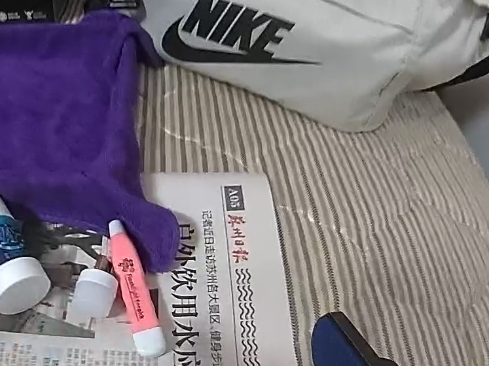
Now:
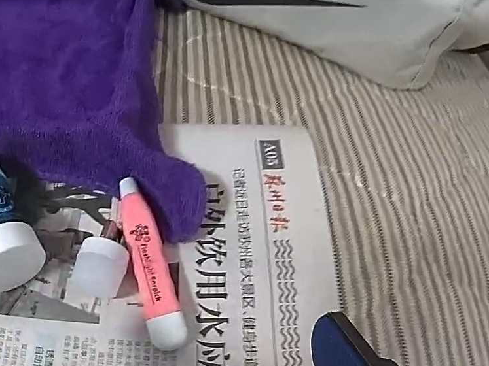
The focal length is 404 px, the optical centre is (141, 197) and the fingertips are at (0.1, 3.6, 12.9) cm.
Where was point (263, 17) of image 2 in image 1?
[231, 73]
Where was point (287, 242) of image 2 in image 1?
[247, 271]
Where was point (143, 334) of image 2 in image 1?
[130, 346]
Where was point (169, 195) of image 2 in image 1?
[150, 234]
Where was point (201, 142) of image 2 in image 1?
[176, 188]
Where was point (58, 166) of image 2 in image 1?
[57, 210]
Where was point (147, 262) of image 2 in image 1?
[132, 288]
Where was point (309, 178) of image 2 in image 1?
[266, 218]
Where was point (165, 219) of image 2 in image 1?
[146, 254]
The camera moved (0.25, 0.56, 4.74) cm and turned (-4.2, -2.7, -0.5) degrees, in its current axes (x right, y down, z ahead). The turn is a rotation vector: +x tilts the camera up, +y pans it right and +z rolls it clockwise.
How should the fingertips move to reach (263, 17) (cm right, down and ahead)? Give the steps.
Match in image 1: (231, 73)
Lens distortion: too large to triangulate
Estimated depth ≈ 28.4 cm
Right of the camera ≈ 9.6 cm
Down from the camera ≈ -14.1 cm
Offset = (right, down, depth) − fingertips = (9.6, -14.1, 28.4) − (0.1, 3.6, 12.9) = (9.5, -17.7, 15.5) cm
Would closing now pinch that exact spot? no
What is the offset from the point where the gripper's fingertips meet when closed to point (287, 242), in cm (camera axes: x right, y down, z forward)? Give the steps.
Match in image 1: (247, 271)
Lens distortion: too large to triangulate
Estimated depth ≈ 19.3 cm
Right of the camera ≈ 7.4 cm
Down from the camera ≈ 2.3 cm
Offset = (right, down, depth) − fingertips = (7.4, 2.3, 19.3) − (0.1, 3.6, 12.9) = (7.3, -1.3, 6.4) cm
Would closing now pinch that exact spot? no
